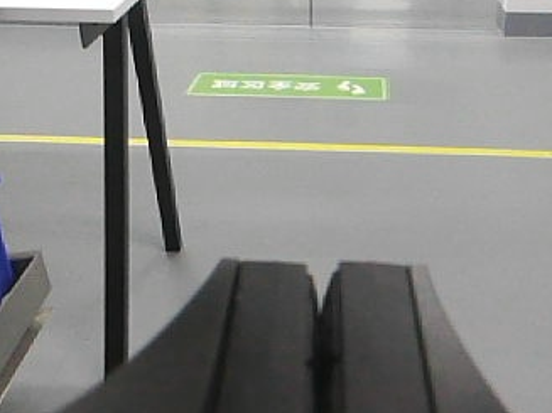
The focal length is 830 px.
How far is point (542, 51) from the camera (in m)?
3.521
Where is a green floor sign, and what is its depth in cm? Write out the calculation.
Position in the image: (260, 85)
Edge pixels: (193, 83), (387, 88)
Size in the image = √((387 − 193)² + (88 − 83)²) = 194 px
Actual size ≈ 73.0 cm
Distance from the camera = focal length × actual size / size in the image = 830 × 73.0 / 194 = 312.3 cm
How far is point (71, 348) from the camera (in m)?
1.606
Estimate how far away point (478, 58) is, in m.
3.444
